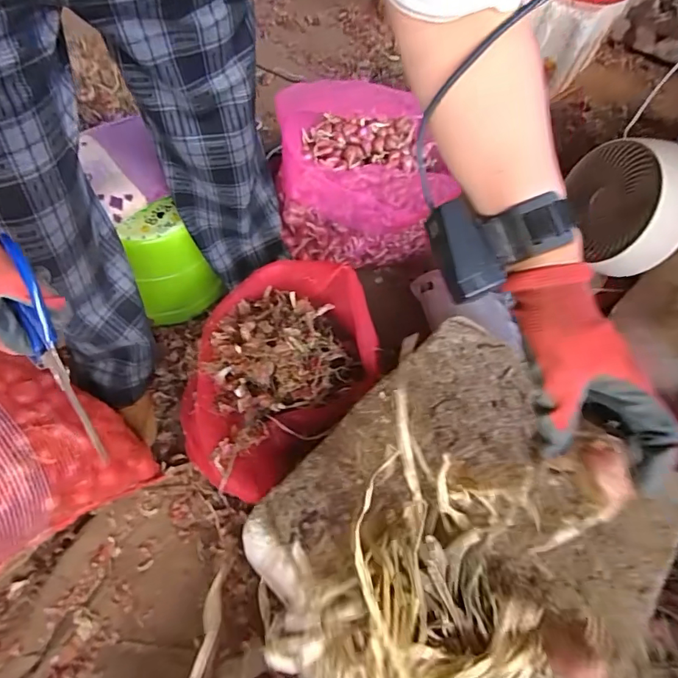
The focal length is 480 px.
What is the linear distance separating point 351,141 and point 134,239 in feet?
1.673

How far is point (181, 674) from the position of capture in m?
0.739

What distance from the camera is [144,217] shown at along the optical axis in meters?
0.881

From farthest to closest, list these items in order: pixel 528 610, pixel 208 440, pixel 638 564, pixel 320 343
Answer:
pixel 320 343 → pixel 208 440 → pixel 638 564 → pixel 528 610

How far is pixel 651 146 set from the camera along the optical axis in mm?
830

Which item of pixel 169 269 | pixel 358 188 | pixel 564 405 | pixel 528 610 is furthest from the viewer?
pixel 358 188

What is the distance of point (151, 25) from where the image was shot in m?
0.487

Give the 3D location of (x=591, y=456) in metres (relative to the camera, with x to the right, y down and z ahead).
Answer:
(0.160, 0.074, 0.329)

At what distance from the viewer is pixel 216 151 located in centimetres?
67.7

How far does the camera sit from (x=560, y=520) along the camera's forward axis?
1.152 ft

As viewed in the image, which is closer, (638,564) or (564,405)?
(564,405)

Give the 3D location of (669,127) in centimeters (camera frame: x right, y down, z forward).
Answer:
(120.0, -78.9, 182.3)

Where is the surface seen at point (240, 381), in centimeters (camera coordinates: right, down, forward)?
(-15.7, 6.2, 73.2)

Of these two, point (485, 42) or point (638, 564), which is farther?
point (638, 564)

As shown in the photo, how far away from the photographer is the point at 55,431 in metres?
0.665

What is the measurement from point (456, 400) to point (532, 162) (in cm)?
40.9

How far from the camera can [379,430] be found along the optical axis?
64.9 cm

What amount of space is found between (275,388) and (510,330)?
0.438 m

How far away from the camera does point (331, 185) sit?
3.309 feet

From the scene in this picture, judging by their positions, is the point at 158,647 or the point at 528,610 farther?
the point at 158,647

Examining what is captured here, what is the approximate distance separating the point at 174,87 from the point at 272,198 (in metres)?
0.383

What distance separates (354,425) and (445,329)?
225mm

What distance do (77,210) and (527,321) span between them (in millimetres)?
522
